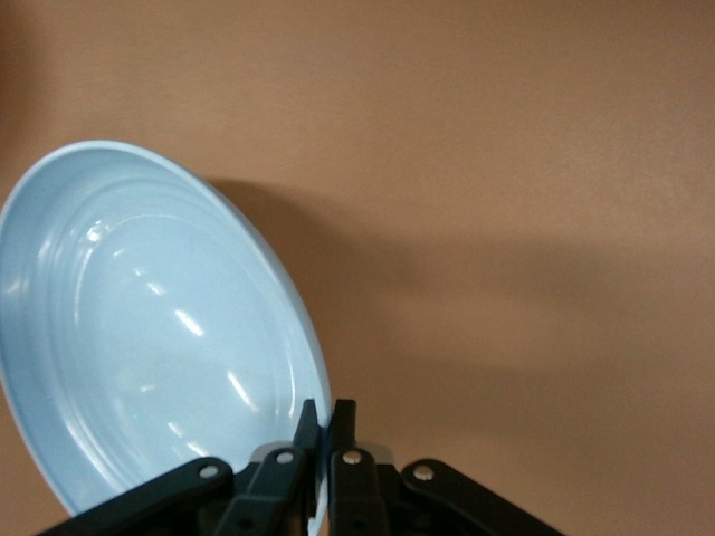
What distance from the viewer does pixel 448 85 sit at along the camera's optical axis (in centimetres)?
21.4

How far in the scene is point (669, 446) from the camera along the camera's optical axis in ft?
0.81

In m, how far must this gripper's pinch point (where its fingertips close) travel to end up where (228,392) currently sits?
0.06

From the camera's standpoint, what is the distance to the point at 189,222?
0.19 meters

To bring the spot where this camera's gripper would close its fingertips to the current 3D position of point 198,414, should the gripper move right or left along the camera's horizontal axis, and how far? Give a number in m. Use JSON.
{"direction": "left", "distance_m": 0.068}

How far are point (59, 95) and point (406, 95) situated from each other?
177mm

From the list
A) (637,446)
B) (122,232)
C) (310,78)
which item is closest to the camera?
(122,232)

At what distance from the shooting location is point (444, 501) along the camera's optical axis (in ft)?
0.32

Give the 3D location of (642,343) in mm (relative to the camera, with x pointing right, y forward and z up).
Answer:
(155, 235, -40)

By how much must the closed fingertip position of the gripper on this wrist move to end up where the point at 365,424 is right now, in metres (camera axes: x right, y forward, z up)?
(0.014, 0.083, -0.029)

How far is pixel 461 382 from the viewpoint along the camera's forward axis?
241 mm

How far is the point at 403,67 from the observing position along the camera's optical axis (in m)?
0.21

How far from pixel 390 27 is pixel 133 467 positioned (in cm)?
25.3

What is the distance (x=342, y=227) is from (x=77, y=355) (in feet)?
0.49

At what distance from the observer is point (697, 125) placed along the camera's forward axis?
21.4cm

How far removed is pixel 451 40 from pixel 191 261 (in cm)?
16.3

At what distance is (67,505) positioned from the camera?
20.3cm

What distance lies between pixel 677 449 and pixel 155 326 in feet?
0.96

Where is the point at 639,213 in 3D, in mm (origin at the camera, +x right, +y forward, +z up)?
(145, 223, 29)

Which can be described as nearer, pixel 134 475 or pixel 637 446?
pixel 134 475

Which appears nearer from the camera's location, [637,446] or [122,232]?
[122,232]

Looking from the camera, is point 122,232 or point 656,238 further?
point 656,238

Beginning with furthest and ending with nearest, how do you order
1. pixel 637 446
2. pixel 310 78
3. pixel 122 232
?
pixel 637 446
pixel 310 78
pixel 122 232

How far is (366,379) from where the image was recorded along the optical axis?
24.2cm

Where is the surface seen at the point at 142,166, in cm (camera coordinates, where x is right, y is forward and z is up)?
(-8.7, 17.1, 4.1)

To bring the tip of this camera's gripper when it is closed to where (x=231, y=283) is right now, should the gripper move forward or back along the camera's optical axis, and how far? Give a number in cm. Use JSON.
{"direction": "forward", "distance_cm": 2.7}

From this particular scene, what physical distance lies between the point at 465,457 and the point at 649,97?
21.4cm
